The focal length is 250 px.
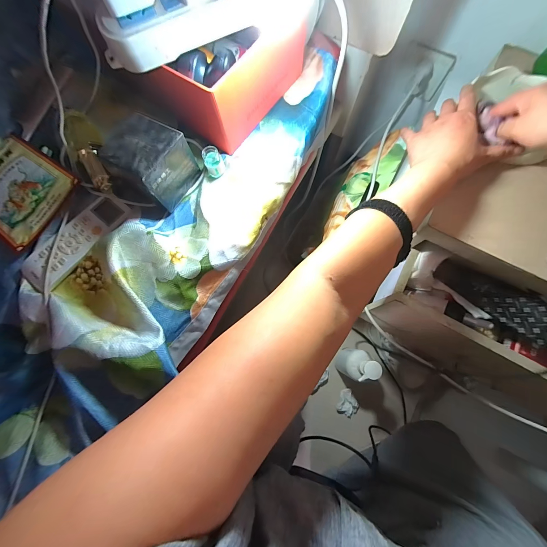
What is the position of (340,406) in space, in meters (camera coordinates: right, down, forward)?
(0.182, 0.362, 0.687)

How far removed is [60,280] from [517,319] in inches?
22.96

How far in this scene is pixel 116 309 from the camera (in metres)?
0.274

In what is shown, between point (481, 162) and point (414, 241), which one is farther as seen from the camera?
point (414, 241)

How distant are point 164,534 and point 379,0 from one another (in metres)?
0.547

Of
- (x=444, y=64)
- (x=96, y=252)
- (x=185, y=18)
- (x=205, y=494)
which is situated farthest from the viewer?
(x=444, y=64)

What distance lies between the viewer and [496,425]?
61.6cm

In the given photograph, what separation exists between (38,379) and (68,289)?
9.5 cm

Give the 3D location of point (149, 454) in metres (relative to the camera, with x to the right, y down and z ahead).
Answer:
(-0.060, 0.088, 0.123)

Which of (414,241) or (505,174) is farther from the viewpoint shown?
(414,241)

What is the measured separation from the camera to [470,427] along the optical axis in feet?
2.068

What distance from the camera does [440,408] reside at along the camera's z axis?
668 millimetres

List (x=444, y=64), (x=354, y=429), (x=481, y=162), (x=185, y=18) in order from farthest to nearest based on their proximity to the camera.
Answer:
1. (x=354, y=429)
2. (x=444, y=64)
3. (x=481, y=162)
4. (x=185, y=18)

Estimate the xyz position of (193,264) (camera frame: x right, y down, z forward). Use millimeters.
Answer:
(-91, -10, 286)

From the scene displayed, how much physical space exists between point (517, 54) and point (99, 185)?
0.658 meters

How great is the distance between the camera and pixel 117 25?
0.221 meters

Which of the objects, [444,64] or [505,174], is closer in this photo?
[505,174]

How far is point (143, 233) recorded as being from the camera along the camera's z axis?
28.1 cm

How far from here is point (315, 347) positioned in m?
0.185

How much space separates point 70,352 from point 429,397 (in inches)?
31.73

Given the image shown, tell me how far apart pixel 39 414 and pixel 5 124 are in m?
0.359

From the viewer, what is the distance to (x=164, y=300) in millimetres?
285

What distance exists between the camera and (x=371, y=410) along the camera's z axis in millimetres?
700
